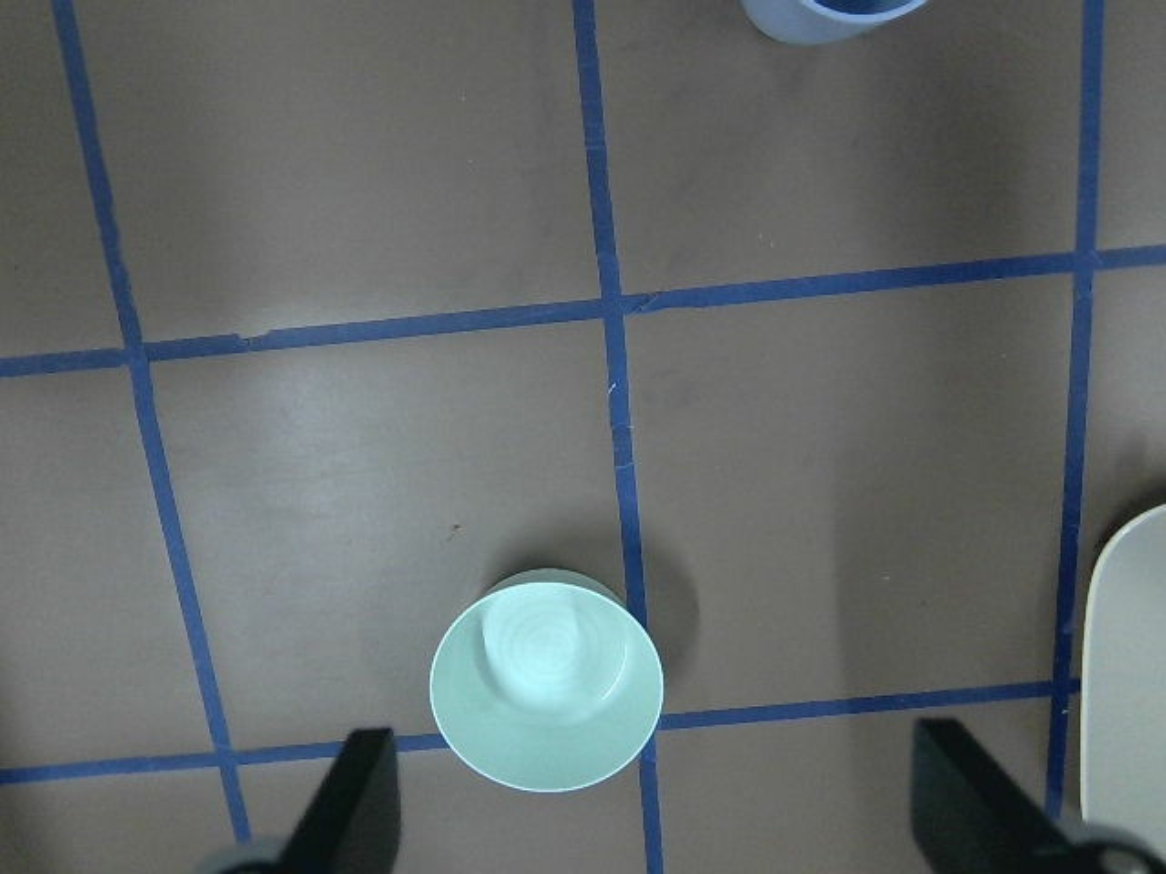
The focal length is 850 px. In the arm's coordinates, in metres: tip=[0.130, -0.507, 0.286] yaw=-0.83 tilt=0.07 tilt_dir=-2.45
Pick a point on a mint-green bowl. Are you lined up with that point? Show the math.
Mint-green bowl: at (547, 680)
Where the gripper would land: (612, 447)
Gap right in the image ≈ -0.039 m
Gap up in the image ≈ -0.133 m
Image right, in the arm's axes = (cos(yaw), sin(yaw)) = (cos(-0.83), sin(-0.83)) = (0.675, -0.738)
Image up, in the arm's axes = (-sin(yaw), cos(yaw)) = (0.738, 0.675)
Move = gap right × image right + gap up × image up = -0.039 × (0.675, -0.738) + (-0.133) × (0.738, 0.675) = (-0.124, -0.061) m
Goal = tip + move = (0.130, -0.507) + (-0.124, -0.061) = (0.006, -0.568) m
Length of the move = √((-0.124)² + (-0.061)²) = 0.138 m
Lined up (within 0.02 m)? 0.138 ≥ 0.02, so no
